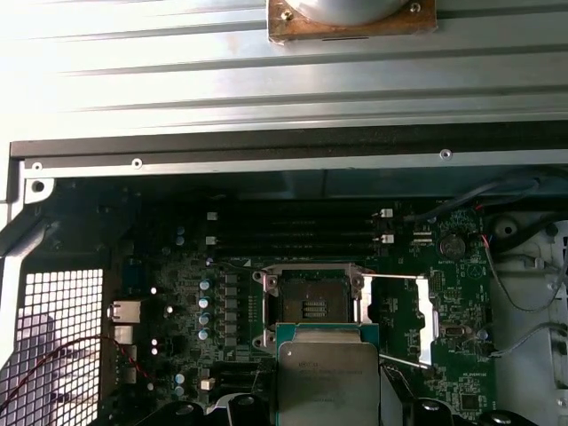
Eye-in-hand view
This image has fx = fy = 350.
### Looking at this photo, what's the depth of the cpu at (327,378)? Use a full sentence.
The estimated depth of the cpu at (327,378) from the camera is 157mm.

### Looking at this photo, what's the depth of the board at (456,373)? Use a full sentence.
The estimated depth of the board at (456,373) from the camera is 278mm.

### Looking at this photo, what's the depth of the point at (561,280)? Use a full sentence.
The estimated depth of the point at (561,280) from the camera is 263mm.

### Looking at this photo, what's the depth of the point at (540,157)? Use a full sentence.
The estimated depth of the point at (540,157) from the camera is 147mm.

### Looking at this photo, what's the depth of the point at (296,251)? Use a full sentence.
The estimated depth of the point at (296,251) from the camera is 297mm.

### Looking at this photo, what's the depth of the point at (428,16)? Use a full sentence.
The estimated depth of the point at (428,16) from the camera is 323mm.

